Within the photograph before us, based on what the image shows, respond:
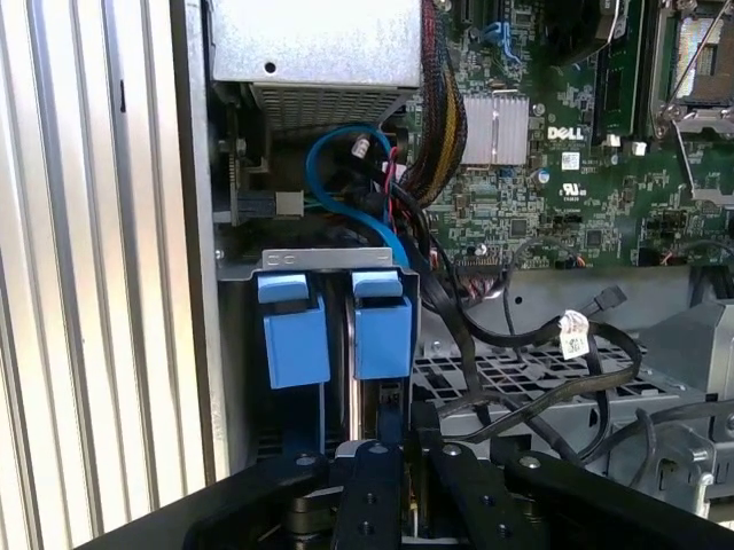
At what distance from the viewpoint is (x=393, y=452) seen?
10.8 cm

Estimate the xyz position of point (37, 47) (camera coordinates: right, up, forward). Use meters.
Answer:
(-0.194, 0.137, 0.263)

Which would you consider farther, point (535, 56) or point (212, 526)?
point (535, 56)

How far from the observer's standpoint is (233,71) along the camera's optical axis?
13.0cm

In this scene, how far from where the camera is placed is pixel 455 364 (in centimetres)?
30.8

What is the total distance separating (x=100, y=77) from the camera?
0.271m

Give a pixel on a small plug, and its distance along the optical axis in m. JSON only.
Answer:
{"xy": [610, 298], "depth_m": 0.321}

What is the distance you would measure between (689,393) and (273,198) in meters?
0.257

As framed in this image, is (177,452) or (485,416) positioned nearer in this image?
(485,416)

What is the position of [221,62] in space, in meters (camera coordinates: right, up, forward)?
(-0.042, 0.063, 0.129)

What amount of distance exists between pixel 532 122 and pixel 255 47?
21.9 cm

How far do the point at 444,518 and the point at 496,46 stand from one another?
0.277m

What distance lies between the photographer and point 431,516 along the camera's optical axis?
103 millimetres

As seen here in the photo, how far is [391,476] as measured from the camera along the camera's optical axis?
0.314ft

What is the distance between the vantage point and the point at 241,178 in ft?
0.539

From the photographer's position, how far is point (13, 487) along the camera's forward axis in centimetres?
30.2

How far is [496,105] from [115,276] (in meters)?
0.266
